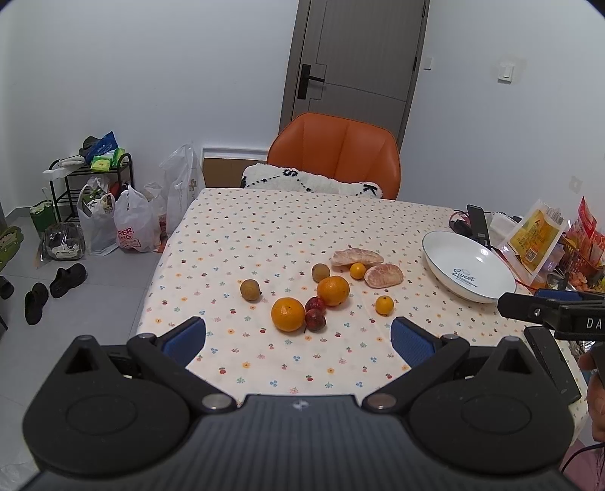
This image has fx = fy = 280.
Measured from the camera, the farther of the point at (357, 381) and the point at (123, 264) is the point at (123, 264).
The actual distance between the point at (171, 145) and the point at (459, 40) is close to 1.939 metres.
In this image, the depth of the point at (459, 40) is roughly 1.093 metres.
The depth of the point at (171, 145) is 1.632 metres.
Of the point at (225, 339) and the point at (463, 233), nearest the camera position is the point at (225, 339).
